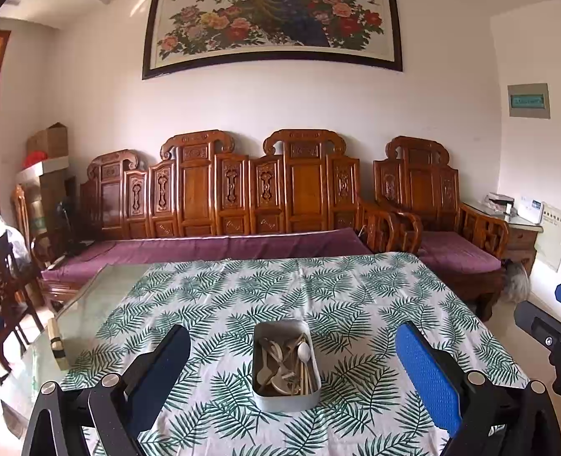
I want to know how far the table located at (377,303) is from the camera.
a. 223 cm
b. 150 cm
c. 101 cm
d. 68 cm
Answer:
d
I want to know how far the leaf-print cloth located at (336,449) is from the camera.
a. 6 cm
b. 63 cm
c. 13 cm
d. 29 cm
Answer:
d
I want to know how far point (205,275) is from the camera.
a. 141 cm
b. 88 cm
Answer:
b
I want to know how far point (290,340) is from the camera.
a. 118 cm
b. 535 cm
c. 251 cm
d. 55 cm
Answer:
d
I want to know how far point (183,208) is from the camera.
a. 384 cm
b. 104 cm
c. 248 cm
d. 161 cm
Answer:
d
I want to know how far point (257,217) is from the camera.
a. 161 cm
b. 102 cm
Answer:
a
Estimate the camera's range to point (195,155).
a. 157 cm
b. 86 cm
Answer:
a
